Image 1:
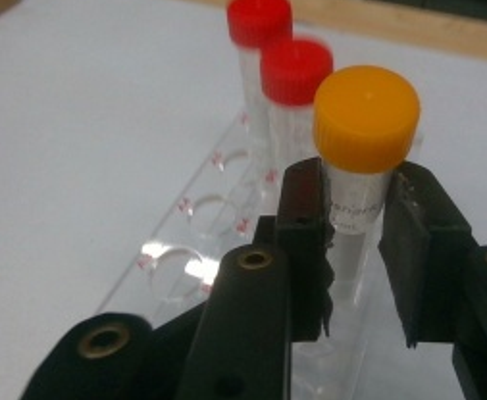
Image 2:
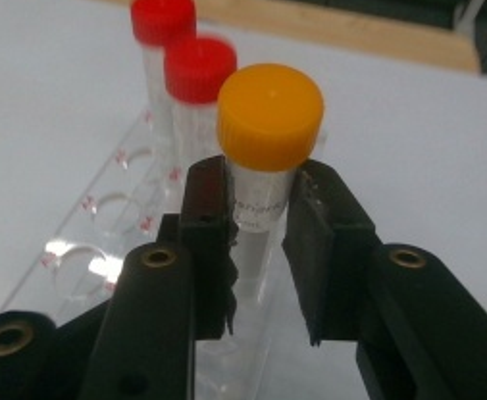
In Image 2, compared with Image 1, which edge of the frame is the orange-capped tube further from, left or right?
Right
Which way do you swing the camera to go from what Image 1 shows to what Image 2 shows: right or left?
Right
